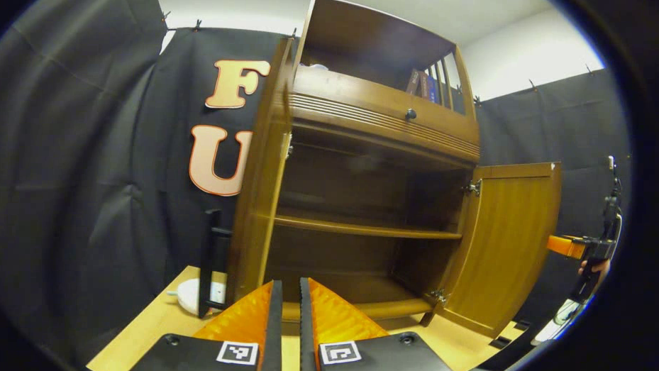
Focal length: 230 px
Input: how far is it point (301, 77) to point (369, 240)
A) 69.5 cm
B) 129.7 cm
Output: A
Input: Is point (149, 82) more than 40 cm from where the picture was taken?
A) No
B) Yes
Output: B
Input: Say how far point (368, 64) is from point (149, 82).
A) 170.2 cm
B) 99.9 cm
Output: B
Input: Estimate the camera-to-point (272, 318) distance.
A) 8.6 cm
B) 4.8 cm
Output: A
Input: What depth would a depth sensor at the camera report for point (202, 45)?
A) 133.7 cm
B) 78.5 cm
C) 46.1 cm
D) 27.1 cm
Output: B
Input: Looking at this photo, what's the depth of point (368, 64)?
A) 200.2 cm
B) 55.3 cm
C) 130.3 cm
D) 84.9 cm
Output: D
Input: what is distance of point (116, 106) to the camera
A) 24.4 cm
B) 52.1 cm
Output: B
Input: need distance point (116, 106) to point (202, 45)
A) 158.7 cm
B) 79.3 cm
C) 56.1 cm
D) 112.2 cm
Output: C
